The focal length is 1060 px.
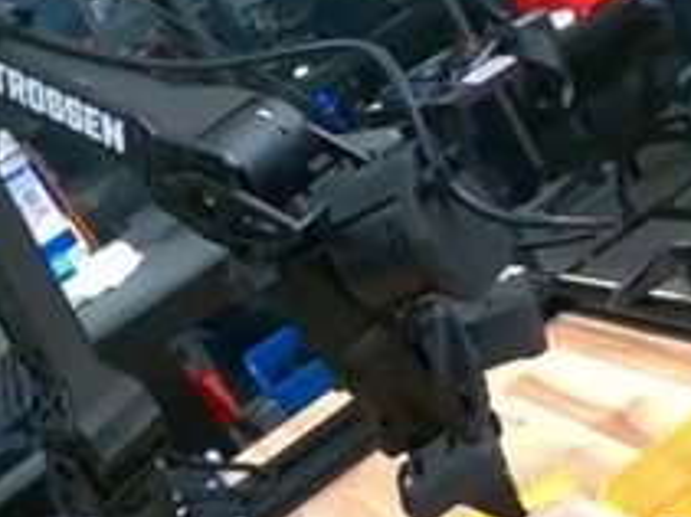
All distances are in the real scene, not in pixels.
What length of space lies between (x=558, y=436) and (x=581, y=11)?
81.50 inches

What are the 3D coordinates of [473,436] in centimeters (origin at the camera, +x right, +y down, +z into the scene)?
(6.5, 9.0, 52.4)

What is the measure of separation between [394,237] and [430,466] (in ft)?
0.387

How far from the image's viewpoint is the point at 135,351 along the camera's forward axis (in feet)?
3.575

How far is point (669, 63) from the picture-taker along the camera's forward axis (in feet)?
12.595

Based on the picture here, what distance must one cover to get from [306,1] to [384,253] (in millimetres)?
3608

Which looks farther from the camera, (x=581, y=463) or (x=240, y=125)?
(x=581, y=463)

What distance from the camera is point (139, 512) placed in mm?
770

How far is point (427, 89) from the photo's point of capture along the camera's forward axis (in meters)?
2.773

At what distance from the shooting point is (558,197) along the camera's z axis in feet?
12.728

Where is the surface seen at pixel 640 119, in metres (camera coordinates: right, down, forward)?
(1.065, -0.496, 3.811)

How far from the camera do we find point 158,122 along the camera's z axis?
1.760 ft

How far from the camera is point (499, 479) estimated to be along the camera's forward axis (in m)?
0.510

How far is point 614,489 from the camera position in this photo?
1.731ft

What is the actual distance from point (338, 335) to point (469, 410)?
0.269 ft

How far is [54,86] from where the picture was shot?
0.569 metres

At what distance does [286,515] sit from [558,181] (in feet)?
10.554

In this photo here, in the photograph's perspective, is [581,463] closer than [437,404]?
No

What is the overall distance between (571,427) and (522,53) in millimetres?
1932

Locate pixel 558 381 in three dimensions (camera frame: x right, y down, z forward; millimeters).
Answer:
(153, 88, 746)

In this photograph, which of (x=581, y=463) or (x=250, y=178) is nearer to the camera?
(x=250, y=178)
